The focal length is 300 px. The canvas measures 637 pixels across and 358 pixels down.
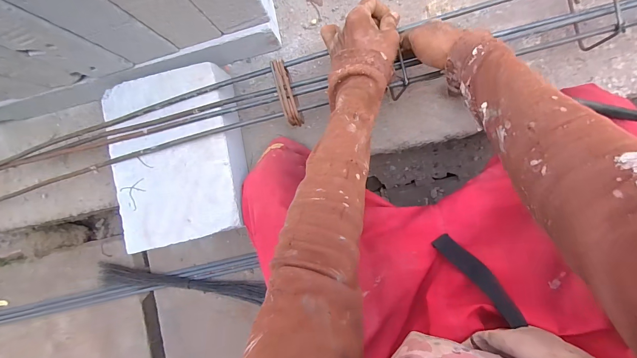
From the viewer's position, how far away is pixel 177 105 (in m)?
0.467

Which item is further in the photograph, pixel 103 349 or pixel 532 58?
pixel 103 349

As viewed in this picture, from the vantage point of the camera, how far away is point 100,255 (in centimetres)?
78.3

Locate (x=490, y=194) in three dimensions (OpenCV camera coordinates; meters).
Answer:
(0.225, 0.020, 0.395)

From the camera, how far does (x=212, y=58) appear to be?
515 mm

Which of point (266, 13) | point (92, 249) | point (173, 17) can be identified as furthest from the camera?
point (92, 249)

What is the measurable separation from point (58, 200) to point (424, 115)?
0.704 m

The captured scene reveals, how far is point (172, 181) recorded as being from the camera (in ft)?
1.554

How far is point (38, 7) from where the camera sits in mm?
314

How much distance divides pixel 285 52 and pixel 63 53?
0.309 meters

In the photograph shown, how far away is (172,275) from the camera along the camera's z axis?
29.03 inches

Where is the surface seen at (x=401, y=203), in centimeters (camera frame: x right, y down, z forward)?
(18.3, 5.5, 67.0)

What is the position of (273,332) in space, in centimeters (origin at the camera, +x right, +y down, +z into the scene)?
(-3.4, 11.7, 23.0)

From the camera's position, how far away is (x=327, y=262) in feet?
0.936

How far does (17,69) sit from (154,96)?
17.2 cm

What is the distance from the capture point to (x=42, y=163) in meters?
0.582

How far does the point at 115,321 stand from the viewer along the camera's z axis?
2.692 feet

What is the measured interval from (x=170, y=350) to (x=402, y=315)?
0.679 meters

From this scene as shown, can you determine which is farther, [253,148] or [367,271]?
[253,148]

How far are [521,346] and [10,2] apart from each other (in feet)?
1.852

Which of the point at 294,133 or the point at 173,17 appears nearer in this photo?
the point at 173,17

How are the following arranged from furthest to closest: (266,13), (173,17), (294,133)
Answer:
(294,133), (266,13), (173,17)

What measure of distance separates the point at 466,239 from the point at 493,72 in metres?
0.213
